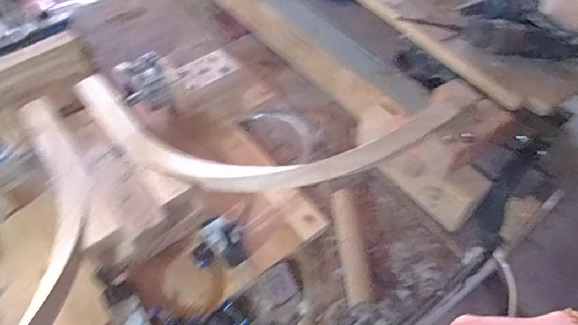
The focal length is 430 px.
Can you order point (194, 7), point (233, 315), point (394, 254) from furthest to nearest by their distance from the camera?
point (194, 7), point (394, 254), point (233, 315)

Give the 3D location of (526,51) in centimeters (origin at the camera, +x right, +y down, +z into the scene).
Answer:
(37.5, -17.5, 68.3)

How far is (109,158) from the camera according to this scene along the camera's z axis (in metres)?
0.663

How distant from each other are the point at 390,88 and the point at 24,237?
0.641m

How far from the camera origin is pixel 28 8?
909mm

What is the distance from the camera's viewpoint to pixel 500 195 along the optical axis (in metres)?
0.628

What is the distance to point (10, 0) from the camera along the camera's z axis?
2.986 feet

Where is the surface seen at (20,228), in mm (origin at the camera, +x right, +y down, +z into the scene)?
(-423, 103, 679)

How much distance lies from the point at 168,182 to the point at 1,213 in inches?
11.32

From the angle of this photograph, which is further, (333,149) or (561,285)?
(561,285)

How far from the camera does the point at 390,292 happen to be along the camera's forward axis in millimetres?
633

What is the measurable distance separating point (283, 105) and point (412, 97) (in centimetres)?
25.0

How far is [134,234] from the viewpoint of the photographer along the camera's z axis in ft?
1.943

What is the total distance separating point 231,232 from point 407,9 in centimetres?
47.6

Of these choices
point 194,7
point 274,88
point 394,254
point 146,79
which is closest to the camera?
point 394,254

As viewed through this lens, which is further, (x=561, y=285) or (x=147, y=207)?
(x=561, y=285)

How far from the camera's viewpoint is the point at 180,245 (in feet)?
2.188

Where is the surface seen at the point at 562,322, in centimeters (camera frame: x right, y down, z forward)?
(24.6, 14.4, 39.0)

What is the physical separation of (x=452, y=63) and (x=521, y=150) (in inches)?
6.72

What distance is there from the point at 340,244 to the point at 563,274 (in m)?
1.363

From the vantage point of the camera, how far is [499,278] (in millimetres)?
1332

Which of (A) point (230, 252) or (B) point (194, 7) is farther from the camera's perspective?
(B) point (194, 7)

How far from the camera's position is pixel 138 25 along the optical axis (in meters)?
1.023
